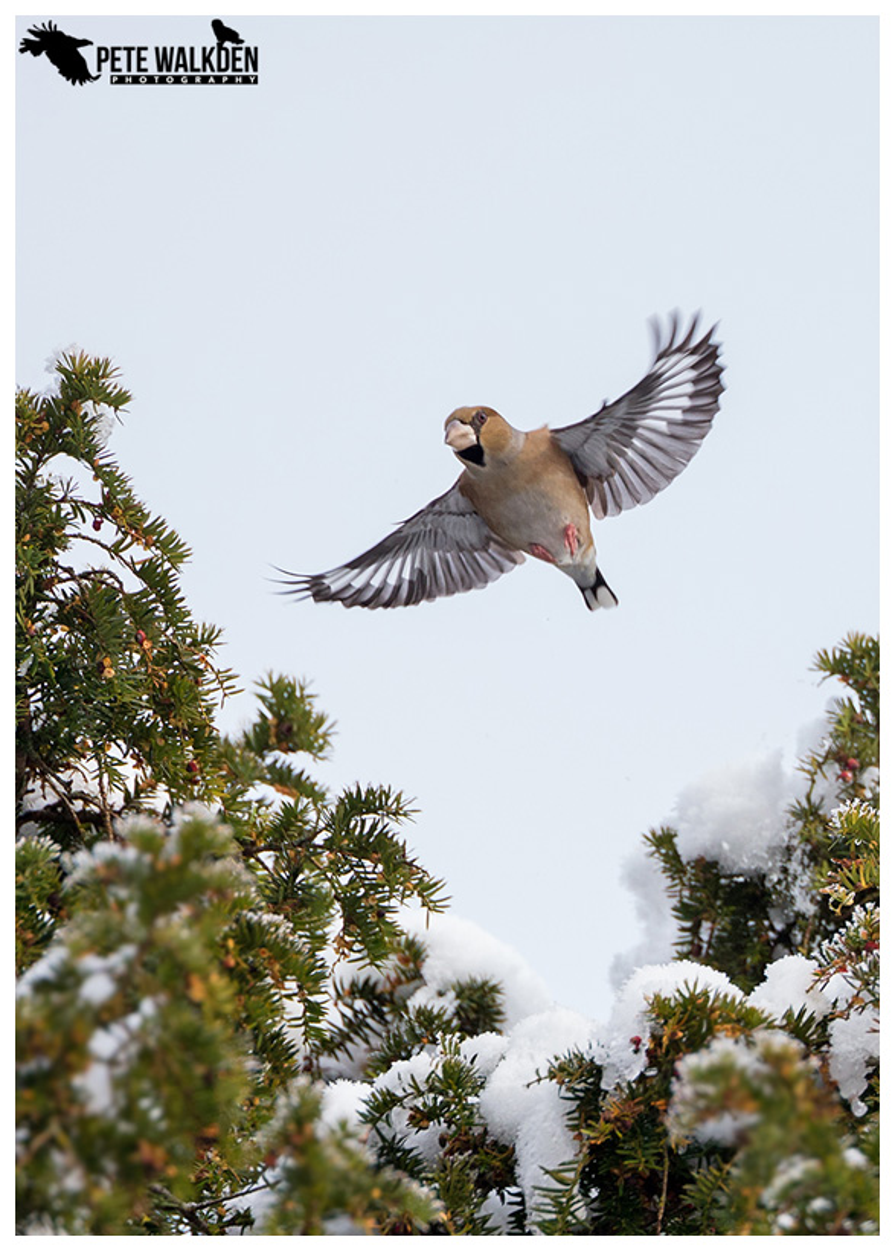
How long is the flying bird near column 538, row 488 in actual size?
~29.5cm.
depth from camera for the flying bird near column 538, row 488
~115.0cm.
